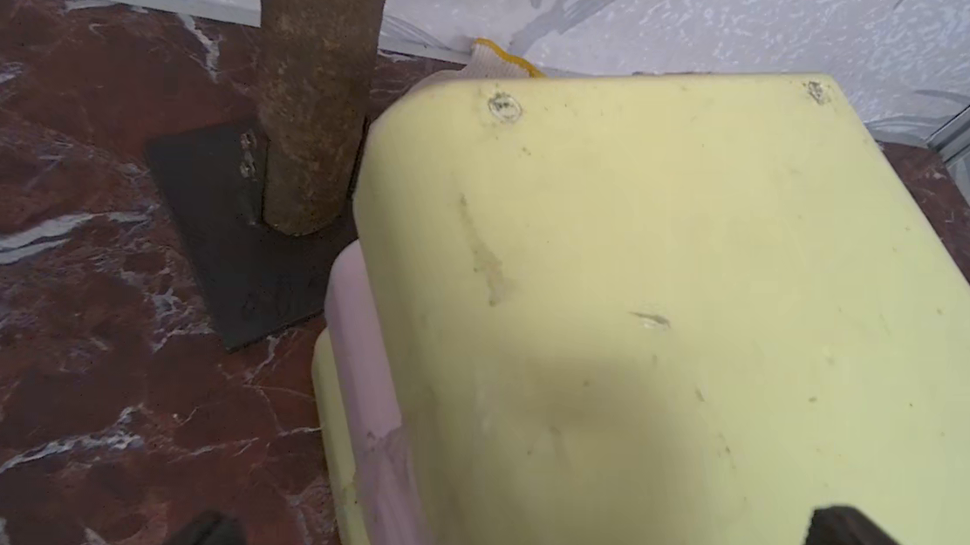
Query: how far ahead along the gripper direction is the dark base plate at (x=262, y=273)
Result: The dark base plate at (x=262, y=273): 0.230 m.
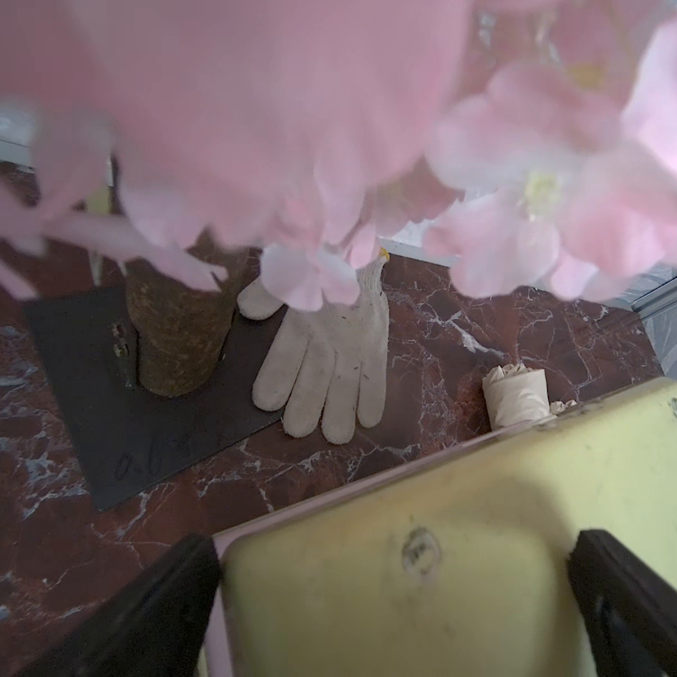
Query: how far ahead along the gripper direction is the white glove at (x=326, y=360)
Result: The white glove at (x=326, y=360): 0.236 m.
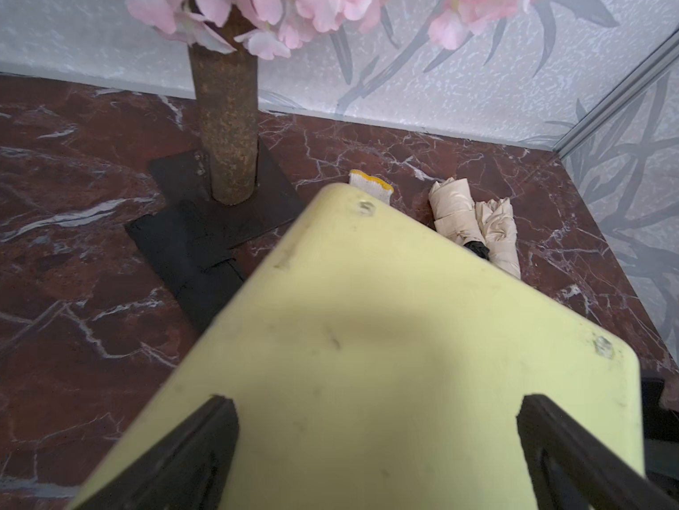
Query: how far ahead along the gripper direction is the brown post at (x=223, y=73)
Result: The brown post at (x=223, y=73): 0.198 m.
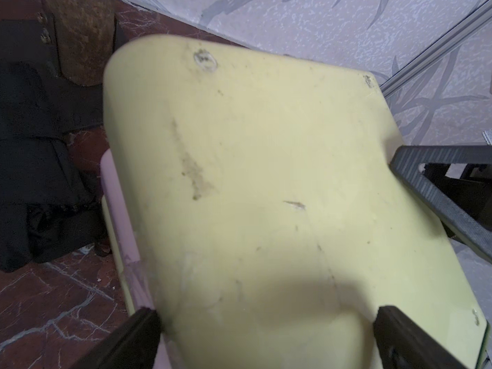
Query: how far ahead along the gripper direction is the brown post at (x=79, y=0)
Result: The brown post at (x=79, y=0): 0.189 m.
